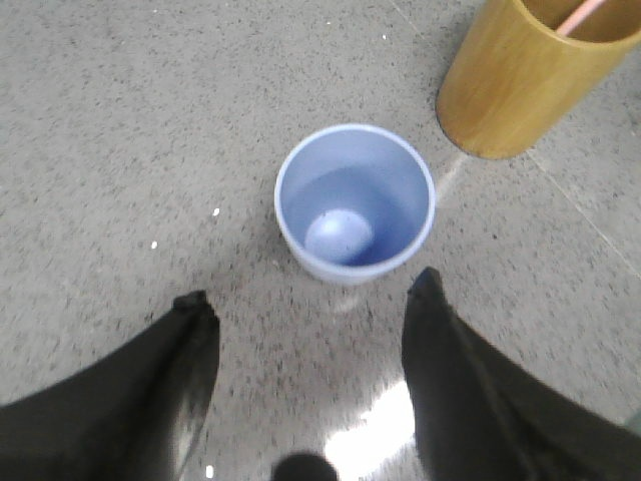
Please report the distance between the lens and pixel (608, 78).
15.0 inches
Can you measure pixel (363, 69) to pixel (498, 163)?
4.9 inches
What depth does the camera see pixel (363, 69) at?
14.9 inches
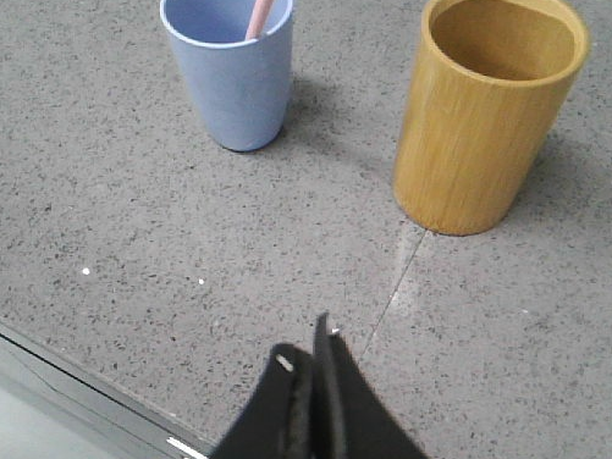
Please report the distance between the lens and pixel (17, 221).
15.7 inches
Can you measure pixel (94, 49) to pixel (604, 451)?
17.9 inches
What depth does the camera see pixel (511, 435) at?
12.7 inches
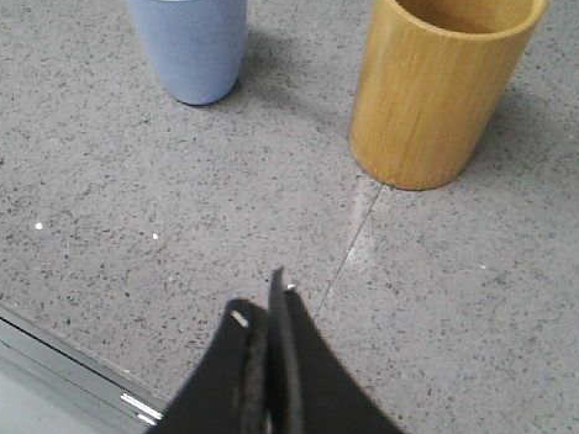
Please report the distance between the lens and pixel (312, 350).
3.6 inches
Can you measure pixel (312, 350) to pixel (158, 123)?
13.6 inches
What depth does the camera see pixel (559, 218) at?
15.2 inches
